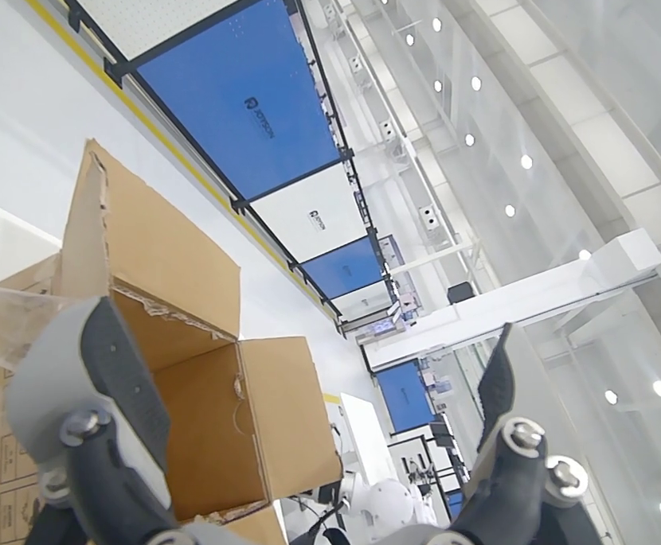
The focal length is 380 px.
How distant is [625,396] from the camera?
605.8 centimetres

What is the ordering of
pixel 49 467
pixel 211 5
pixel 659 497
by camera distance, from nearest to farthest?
pixel 49 467 < pixel 211 5 < pixel 659 497

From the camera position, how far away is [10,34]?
149.1 cm

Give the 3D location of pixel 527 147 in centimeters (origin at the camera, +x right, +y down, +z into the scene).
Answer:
(324.9, -205.9, 655.4)

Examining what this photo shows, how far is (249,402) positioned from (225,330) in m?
0.108

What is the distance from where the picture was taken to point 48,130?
4.946ft

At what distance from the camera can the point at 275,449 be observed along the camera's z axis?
1.658 feet

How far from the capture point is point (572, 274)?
5.707 meters

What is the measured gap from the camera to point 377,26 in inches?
318.14

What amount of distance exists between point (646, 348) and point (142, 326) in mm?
7103

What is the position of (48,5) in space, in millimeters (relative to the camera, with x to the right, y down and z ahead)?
(-1396, -1331, 1831)

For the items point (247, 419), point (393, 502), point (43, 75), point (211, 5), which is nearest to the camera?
point (247, 419)

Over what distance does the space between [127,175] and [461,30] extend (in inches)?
314.80

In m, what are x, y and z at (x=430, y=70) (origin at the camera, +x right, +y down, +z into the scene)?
(1.981, -4.025, 7.956)

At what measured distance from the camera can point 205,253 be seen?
51.8cm

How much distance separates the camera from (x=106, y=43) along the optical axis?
6.964 ft

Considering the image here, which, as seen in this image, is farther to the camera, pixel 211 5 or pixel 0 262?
pixel 211 5

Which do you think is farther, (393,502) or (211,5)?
(211,5)

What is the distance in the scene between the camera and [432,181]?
7.980m

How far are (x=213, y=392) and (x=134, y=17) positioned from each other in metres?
2.367

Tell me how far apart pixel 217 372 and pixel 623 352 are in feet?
24.021

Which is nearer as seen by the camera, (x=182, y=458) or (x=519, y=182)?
(x=182, y=458)

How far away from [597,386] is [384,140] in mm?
5845
